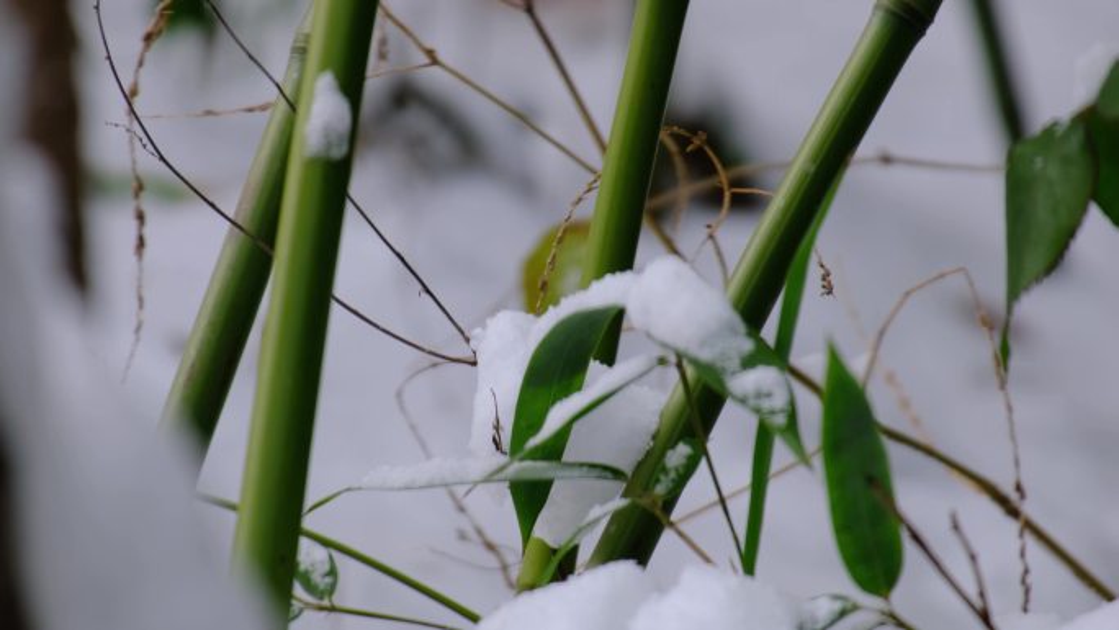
the green bamboo stalk at x=236, y=275 z distance from camera: 544 mm.
pixel x=292, y=472 vs the fine branching twig at x=1000, y=385 farther: The fine branching twig at x=1000, y=385.
the green bamboo leaf at x=470, y=477 distance to camera: 497 mm.
pixel x=355, y=31 depth from viewpoint: 453 mm.
camera-to-pixel x=216, y=373 distance: 541 mm.
3D dist the green bamboo stalk at x=236, y=275 to the green bamboo leaf at x=470, y=477: 103 mm.
distance camera to pixel x=43, y=436: 338 mm.
